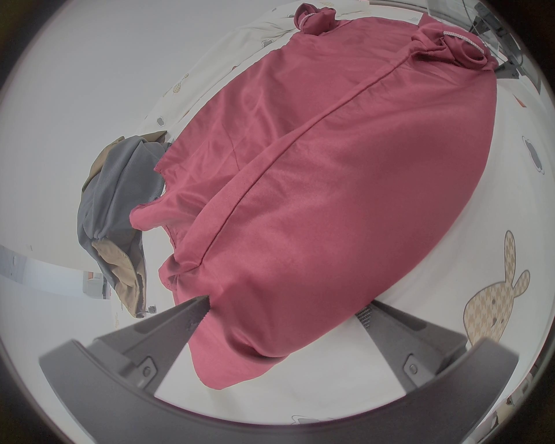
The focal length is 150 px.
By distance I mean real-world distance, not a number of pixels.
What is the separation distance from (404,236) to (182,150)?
0.968 ft

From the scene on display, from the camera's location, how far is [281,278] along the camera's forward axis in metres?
0.085

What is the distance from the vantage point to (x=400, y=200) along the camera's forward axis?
6.7 cm

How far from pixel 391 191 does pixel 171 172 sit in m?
0.295

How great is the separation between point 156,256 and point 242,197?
8.04 inches

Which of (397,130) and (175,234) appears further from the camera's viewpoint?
(175,234)

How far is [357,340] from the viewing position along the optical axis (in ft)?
0.219

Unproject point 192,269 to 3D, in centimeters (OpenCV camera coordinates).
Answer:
(-7.7, 4.2, 12.1)

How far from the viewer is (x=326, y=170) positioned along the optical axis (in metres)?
0.083

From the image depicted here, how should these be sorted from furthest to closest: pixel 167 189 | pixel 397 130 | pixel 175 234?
1. pixel 167 189
2. pixel 175 234
3. pixel 397 130

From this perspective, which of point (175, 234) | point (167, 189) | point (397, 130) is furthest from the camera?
point (167, 189)

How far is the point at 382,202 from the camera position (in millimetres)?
71

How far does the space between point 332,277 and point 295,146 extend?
8.3cm

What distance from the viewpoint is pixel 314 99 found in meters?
0.119

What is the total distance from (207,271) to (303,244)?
82 millimetres

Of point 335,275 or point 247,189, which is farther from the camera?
point 247,189

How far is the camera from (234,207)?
4.07 inches

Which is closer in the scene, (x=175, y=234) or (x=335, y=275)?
(x=335, y=275)

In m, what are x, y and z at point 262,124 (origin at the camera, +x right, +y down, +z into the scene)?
(-0.016, -0.101, 0.137)

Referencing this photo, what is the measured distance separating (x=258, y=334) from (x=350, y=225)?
83 millimetres

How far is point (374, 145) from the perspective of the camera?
0.249ft

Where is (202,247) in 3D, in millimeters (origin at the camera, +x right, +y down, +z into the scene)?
(-62, 21, 116)

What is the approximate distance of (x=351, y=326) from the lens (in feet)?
0.231
